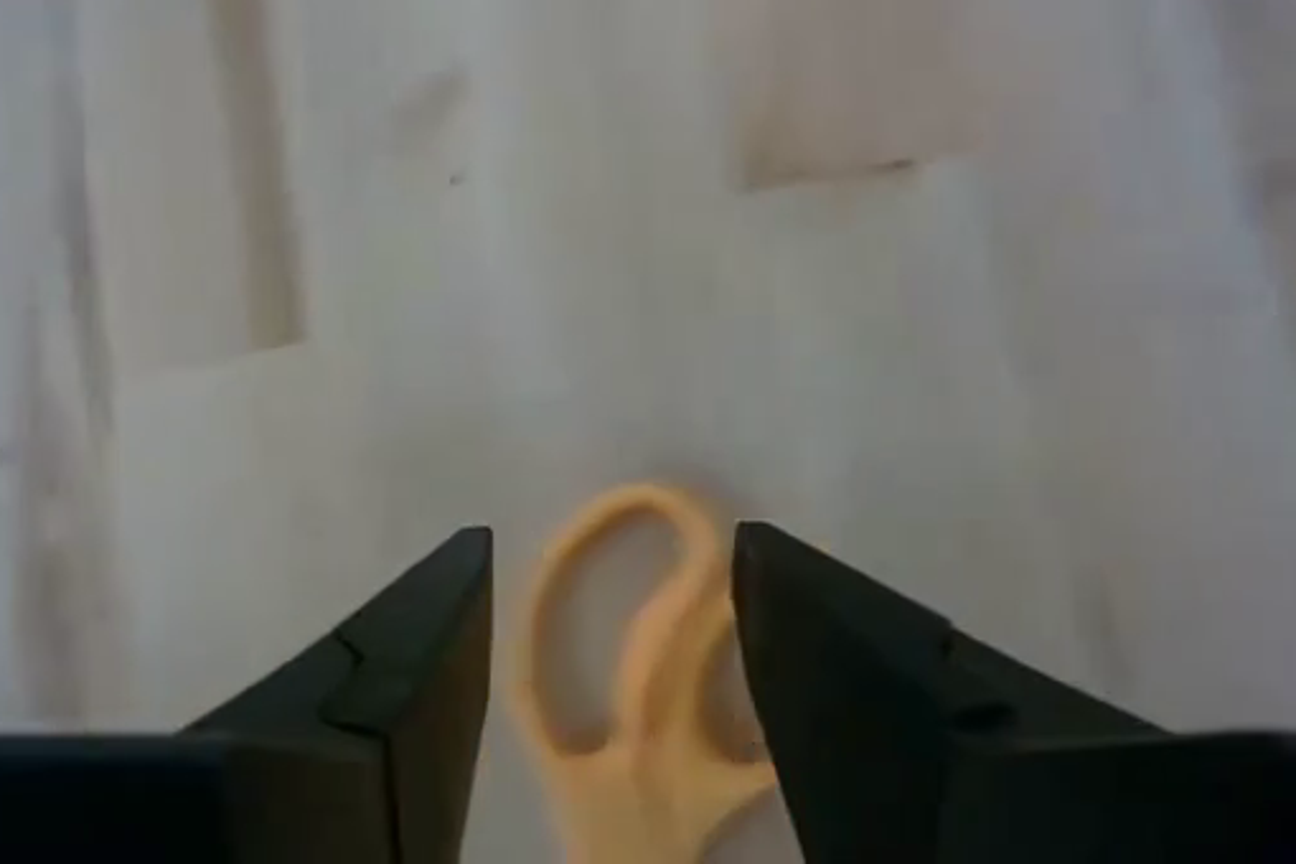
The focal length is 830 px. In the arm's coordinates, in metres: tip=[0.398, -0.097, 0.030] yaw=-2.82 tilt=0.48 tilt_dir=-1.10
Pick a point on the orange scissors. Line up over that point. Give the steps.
Orange scissors: at (636, 674)
Where the gripper would land: (613, 547)
Offset right in the image ~ 0.003 m
Offset up in the image ~ -0.022 m
Image right, in the arm's axes = (cos(yaw), sin(yaw)) = (cos(-2.82), sin(-2.82)) = (-0.949, -0.316)
Image up, in the arm's axes = (-sin(yaw), cos(yaw)) = (0.316, -0.949)
Move = offset right * image right + offset up * image up = 0.003 * (-0.949, -0.316) + (-0.022) * (0.316, -0.949) = (-0.010, 0.020) m
New position = tip + move = (0.398, -0.097) + (-0.010, 0.020) = (0.388, -0.077) m
Distance to move = sqrt((-0.010)**2 + 0.020**2) = 0.022 m
Already lined up (within 0.02 m)? 0.022 >= 0.02, so no
